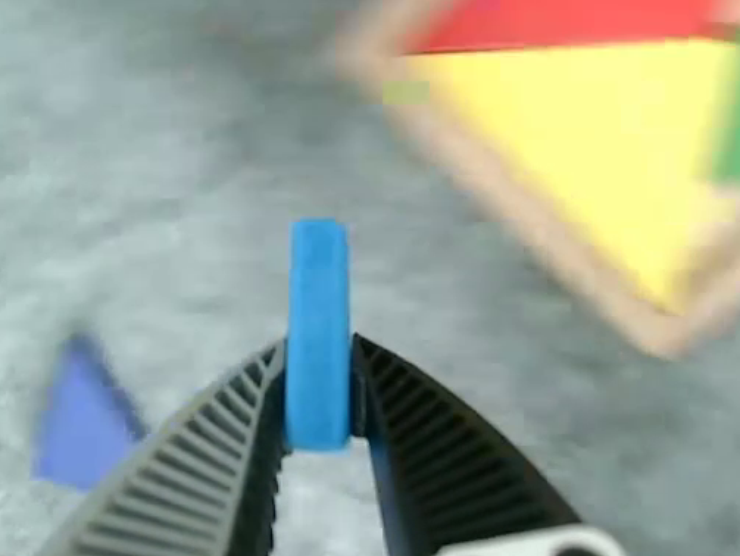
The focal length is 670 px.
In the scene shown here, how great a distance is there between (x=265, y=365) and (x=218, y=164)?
0.07 meters

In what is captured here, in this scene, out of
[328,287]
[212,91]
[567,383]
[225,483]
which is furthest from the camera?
[567,383]

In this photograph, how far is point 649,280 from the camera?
0.17 m

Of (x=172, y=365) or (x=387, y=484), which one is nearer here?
(x=387, y=484)

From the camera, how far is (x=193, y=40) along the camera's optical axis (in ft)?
0.52

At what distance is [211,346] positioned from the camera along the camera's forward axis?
19.6 cm

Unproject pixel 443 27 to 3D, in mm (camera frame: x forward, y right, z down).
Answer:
(135, 15, -51)

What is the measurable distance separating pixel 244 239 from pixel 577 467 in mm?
125

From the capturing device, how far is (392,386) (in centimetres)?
11.2

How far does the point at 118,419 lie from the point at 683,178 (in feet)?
0.57

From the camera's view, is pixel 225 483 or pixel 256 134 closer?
pixel 225 483

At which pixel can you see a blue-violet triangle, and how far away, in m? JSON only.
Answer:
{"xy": [86, 415], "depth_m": 0.210}

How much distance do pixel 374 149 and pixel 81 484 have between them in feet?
0.49

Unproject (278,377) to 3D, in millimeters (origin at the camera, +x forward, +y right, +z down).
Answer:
(112, -15, 17)

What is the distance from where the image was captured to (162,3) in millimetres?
154

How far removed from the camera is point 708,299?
0.18 meters

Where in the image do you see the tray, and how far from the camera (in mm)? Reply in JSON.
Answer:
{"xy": [530, 205], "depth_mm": 160}

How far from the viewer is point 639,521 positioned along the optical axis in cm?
22.6

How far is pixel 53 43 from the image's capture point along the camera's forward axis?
0.16 m
